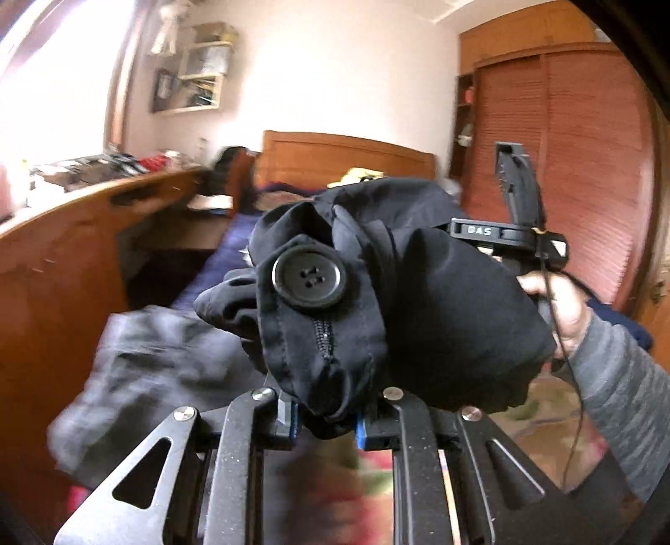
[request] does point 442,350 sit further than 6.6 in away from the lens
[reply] No
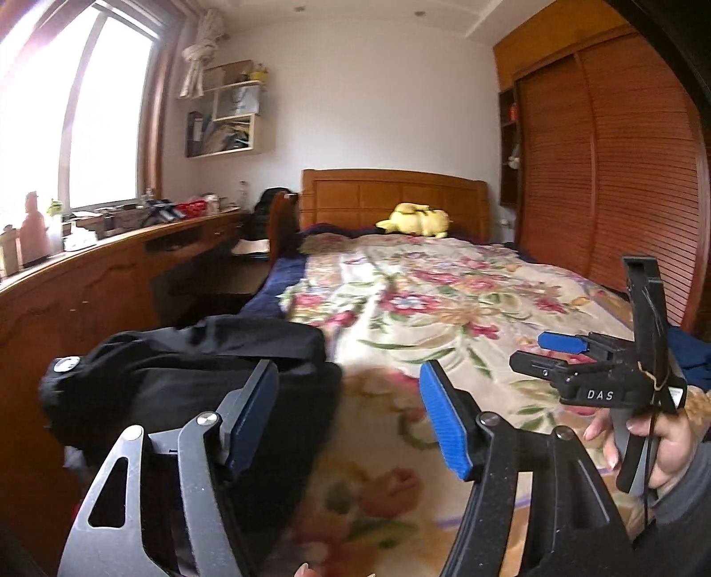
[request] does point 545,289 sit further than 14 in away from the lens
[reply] Yes
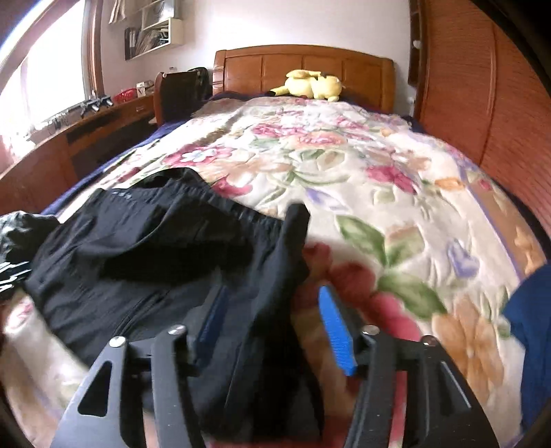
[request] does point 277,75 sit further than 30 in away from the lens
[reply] Yes
